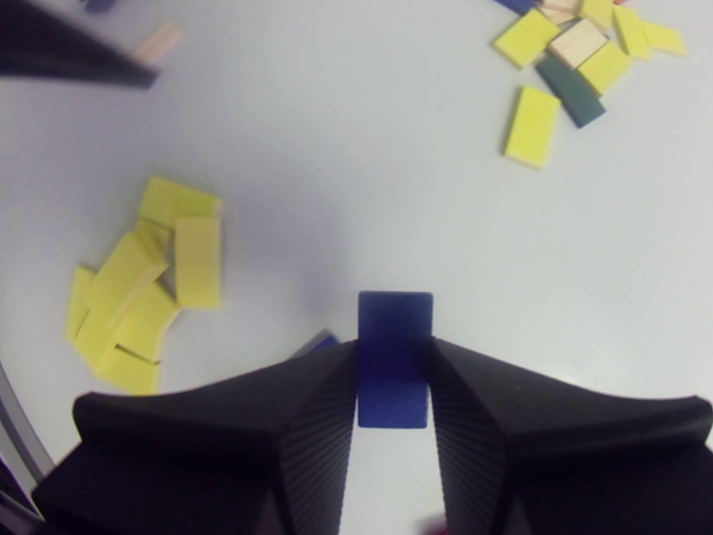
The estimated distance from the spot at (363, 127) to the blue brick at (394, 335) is 101 millimeters.
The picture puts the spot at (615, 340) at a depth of 171 millimeters.
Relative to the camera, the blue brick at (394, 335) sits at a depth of 132 millimeters.
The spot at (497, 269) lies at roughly 174 millimeters from the camera.
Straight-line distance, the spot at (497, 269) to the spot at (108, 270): 180 millimeters.
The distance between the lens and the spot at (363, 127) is 179 millimeters.
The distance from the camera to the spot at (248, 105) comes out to 181 millimeters.
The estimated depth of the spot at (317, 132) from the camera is 179 millimeters.
